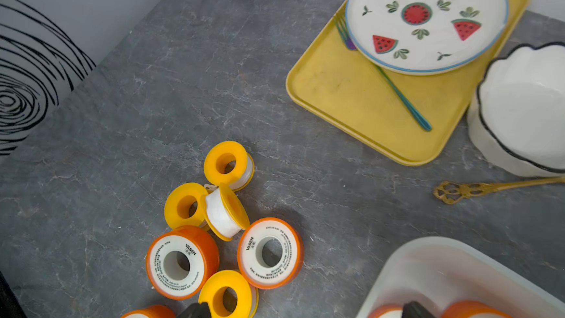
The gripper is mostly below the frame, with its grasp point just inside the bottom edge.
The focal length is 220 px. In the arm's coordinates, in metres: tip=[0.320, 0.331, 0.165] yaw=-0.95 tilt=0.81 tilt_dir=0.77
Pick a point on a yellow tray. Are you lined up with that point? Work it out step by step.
Yellow tray: pixel (354, 95)
Going straight down, the gripper lands at: (327, 288)
Offset right in the image ≈ 0.041 m
Offset up in the image ≈ 0.230 m
Image right, in the arm's axes = (cos(yaw), sin(yaw)) = (cos(-0.95), sin(-0.95)) = (0.582, -0.813)
Image up, in the arm's axes = (-sin(yaw), cos(yaw)) = (0.813, 0.582)
Move = offset right * image right + offset up * image up = 0.041 * (0.582, -0.813) + 0.230 * (0.813, 0.582) = (0.211, 0.101) m
Target = tip + move = (0.320, 0.331) + (0.211, 0.101) = (0.531, 0.432) m
Distance to move = sqrt(0.211^2 + 0.101^2) = 0.234 m
Lined up (within 0.02 m)? 0.234 >= 0.02, so no
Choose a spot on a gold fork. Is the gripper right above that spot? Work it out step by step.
Gold fork: pixel (506, 187)
Going straight down, the gripper lands at: (327, 288)
Offset right in the image ≈ 0.197 m
Offset up in the image ≈ 0.100 m
Image right, in the arm's axes = (cos(yaw), sin(yaw)) = (cos(-0.95), sin(-0.95)) = (0.582, -0.813)
Image up, in the arm's axes = (-sin(yaw), cos(yaw)) = (0.813, 0.582)
Move = offset right * image right + offset up * image up = 0.197 * (0.582, -0.813) + 0.100 * (0.813, 0.582) = (0.196, -0.102) m
Target = tip + move = (0.320, 0.331) + (0.196, -0.102) = (0.516, 0.229) m
Distance to move = sqrt(0.196^2 + (-0.102)^2) = 0.221 m
Lined up (within 0.02 m)? 0.221 >= 0.02, so no
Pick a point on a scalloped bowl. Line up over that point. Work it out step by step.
Scalloped bowl: pixel (546, 112)
Going straight down, the gripper lands at: (327, 288)
Offset right in the image ≈ 0.252 m
Offset up in the image ≈ 0.179 m
Image right, in the arm's axes = (cos(yaw), sin(yaw)) = (cos(-0.95), sin(-0.95)) = (0.582, -0.813)
Image up, in the arm's axes = (-sin(yaw), cos(yaw)) = (0.813, 0.582)
Move = offset right * image right + offset up * image up = 0.252 * (0.582, -0.813) + 0.179 * (0.813, 0.582) = (0.292, -0.101) m
Target = tip + move = (0.320, 0.331) + (0.292, -0.101) = (0.612, 0.230) m
Distance to move = sqrt(0.292^2 + (-0.101)^2) = 0.309 m
Lined up already (within 0.02 m)? 0.309 >= 0.02, so no
